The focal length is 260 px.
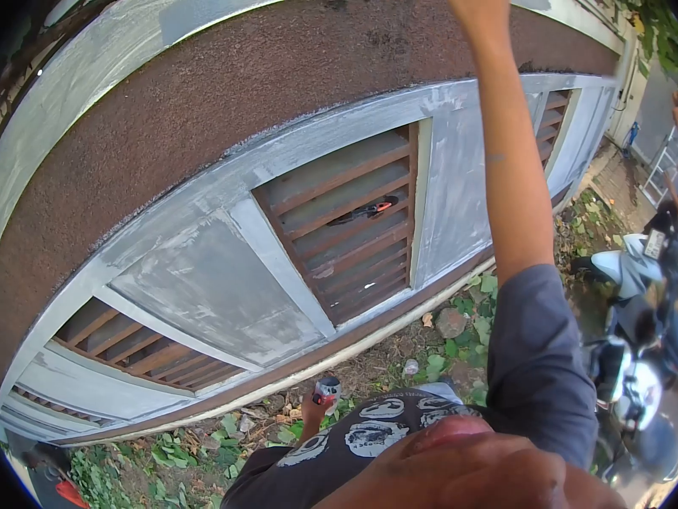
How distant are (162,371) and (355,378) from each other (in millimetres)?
1073

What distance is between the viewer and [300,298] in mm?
722

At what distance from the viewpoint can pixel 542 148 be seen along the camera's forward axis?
0.807 meters

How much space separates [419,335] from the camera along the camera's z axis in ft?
4.917

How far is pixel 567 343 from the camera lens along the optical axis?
0.183m

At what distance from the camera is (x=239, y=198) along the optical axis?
39.0cm

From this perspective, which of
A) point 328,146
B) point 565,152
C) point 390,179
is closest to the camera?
point 328,146

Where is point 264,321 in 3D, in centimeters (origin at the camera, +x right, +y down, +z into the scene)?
(-21.8, 19.5, 72.5)

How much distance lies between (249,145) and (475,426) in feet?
1.310

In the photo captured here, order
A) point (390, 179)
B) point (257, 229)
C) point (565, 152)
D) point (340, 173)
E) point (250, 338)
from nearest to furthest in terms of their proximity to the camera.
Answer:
1. point (257, 229)
2. point (340, 173)
3. point (390, 179)
4. point (250, 338)
5. point (565, 152)

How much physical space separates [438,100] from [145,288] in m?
0.685

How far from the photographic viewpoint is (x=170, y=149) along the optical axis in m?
0.286

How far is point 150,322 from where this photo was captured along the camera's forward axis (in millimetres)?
501

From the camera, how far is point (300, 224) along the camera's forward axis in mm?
575

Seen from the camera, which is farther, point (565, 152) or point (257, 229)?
point (565, 152)

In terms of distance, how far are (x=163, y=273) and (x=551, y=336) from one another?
2.000ft

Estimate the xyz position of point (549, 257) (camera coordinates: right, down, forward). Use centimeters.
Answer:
(26.1, 0.5, 24.7)

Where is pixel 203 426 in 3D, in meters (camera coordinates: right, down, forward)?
(-0.912, 1.136, 1.273)

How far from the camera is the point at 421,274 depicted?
3.237 ft

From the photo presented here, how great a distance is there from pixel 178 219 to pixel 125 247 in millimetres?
111

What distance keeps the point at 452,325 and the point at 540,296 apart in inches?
55.23

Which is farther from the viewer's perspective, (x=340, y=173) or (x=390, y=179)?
(x=390, y=179)

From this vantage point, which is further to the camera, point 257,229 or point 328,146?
point 257,229
